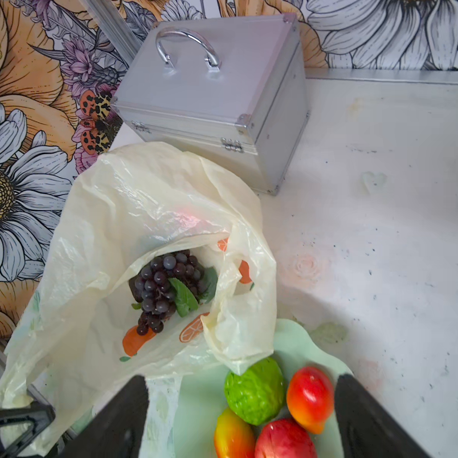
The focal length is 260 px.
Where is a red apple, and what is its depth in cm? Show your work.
Location: (284, 441)
Edges: (258, 438), (310, 438)
Apparent size = 310 - 258 = 52 px
Actual size: about 5.7 cm
Depth = focal length * actual size / apparent size = 260 * 5.7 / 52 = 28.5 cm
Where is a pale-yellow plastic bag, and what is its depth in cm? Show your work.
Location: (155, 201)
Edges: (74, 182), (154, 376)
Apparent size = sqrt((154 - 74)^2 + (376 - 182)^2) = 210 px
Actual size: about 29.1 cm
Depth = focal length * actual size / apparent size = 260 * 29.1 / 210 = 36.0 cm
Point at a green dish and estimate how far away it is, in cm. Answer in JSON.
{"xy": [203, 403], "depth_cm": 33.6}
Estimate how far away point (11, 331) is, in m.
0.611
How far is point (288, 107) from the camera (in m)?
0.375
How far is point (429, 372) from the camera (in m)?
0.299
